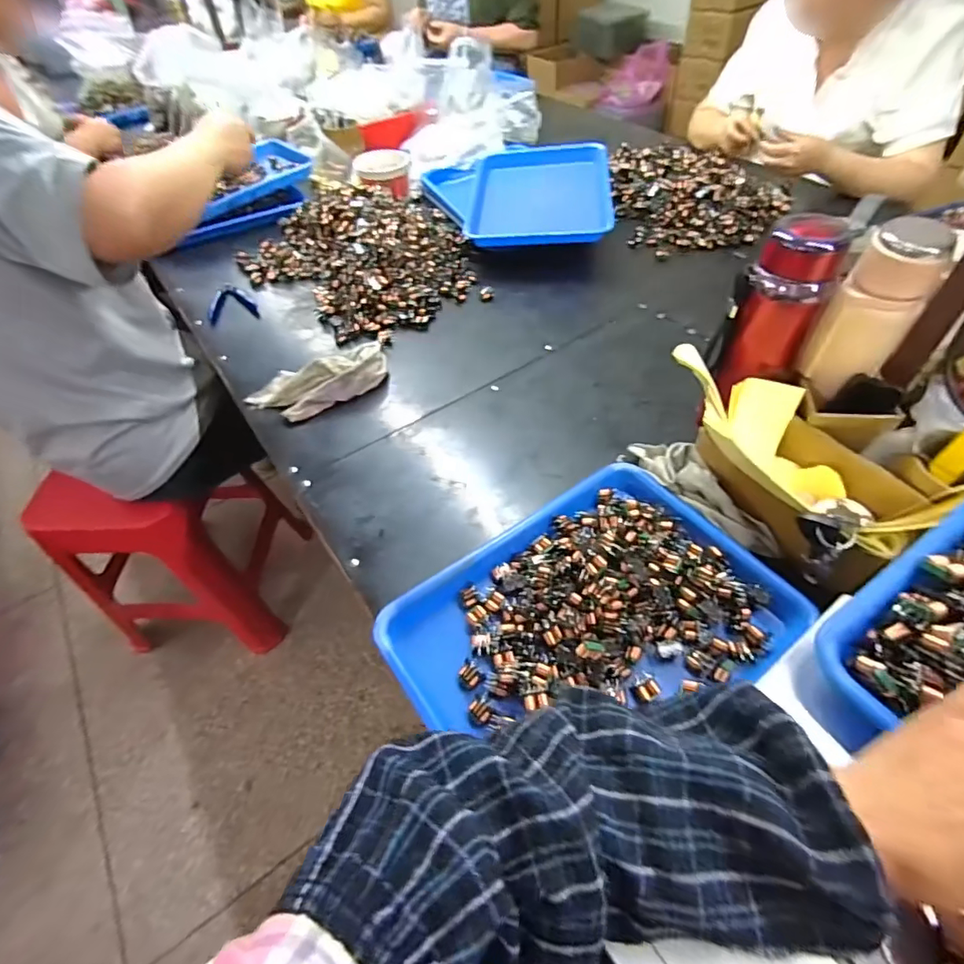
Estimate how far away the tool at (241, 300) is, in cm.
86.6
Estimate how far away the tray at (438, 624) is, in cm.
46.0
